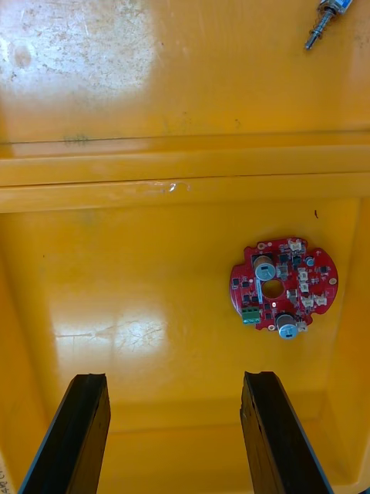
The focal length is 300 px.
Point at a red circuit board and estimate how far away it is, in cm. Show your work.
Location: (306, 283)
Edge pixels: (230, 283), (337, 283)
Size in pixels = 337 - 230 = 107 px
True size: about 9.1 cm
Distance = focal length * true size / size in pixels = 300 * 9.1 / 107 = 25.5 cm
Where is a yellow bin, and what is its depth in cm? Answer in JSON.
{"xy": [130, 174], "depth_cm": 16.9}
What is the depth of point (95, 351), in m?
0.295
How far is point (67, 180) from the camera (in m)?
0.170
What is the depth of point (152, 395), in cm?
31.8
